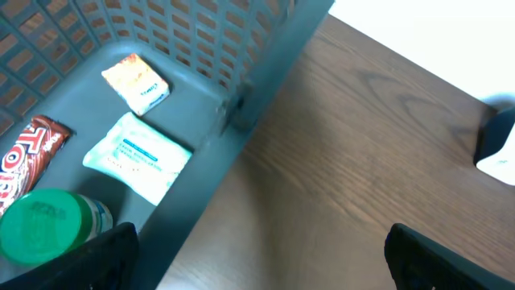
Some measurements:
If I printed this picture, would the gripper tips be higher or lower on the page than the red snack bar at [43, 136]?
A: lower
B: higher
A
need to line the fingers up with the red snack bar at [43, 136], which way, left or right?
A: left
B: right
A
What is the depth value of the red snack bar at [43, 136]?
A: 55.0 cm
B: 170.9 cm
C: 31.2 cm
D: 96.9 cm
C
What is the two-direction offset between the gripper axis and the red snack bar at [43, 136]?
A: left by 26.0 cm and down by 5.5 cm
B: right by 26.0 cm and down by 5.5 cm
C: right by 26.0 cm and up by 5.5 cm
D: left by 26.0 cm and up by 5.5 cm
A
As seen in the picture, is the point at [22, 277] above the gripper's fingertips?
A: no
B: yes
A
